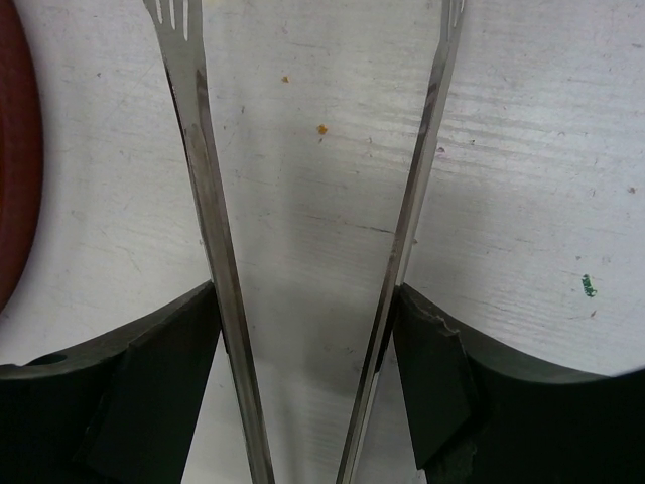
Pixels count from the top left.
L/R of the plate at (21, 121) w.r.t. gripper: Left
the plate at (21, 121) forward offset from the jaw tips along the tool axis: 6.7 cm
